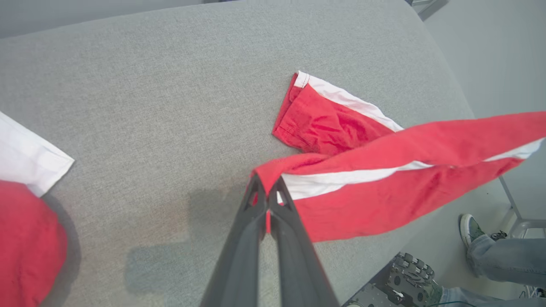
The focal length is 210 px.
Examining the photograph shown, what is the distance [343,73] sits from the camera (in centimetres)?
37.9

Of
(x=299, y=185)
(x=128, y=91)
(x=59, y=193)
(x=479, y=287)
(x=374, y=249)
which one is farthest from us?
(x=479, y=287)

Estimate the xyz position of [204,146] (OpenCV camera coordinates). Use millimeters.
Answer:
(-82, -3, 260)

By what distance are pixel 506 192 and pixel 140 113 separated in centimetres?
167.8

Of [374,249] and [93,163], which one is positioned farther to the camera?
[374,249]

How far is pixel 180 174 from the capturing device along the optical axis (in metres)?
0.24

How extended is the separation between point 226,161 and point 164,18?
0.24 m

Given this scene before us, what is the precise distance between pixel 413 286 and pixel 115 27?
0.88 m

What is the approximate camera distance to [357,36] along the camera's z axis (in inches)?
17.29

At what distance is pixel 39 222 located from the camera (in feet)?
0.54

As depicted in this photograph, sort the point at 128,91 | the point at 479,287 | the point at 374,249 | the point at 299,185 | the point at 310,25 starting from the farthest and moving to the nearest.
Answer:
the point at 479,287 → the point at 310,25 → the point at 374,249 → the point at 128,91 → the point at 299,185

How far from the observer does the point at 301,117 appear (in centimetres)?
29.5

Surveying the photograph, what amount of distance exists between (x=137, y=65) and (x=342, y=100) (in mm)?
290

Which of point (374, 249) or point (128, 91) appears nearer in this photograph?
point (128, 91)

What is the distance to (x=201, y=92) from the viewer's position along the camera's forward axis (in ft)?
0.92

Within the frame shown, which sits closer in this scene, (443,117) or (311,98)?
(311,98)

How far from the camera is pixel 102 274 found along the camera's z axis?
0.20 meters

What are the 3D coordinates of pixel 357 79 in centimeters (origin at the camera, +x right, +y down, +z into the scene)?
(16.0, -12.6, 38.8)

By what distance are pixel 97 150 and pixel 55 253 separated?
4.02 inches

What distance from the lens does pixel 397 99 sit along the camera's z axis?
16.47 inches

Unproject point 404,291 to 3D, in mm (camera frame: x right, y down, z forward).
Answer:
(367, 396, 566)

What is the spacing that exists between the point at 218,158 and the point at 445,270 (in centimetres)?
102.9

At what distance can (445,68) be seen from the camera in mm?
559
